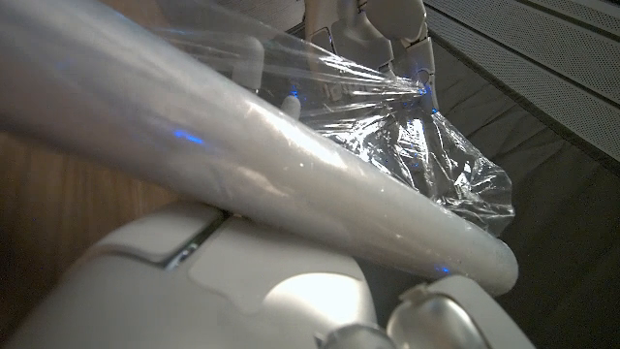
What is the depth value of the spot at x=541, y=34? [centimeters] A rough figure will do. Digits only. 64
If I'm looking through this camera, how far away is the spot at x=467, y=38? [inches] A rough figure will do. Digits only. 27
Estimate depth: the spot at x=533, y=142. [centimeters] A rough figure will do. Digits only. 53
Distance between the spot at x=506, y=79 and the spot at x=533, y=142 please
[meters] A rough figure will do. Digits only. 0.19
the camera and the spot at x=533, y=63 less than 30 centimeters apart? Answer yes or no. no
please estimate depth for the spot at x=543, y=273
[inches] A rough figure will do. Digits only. 17
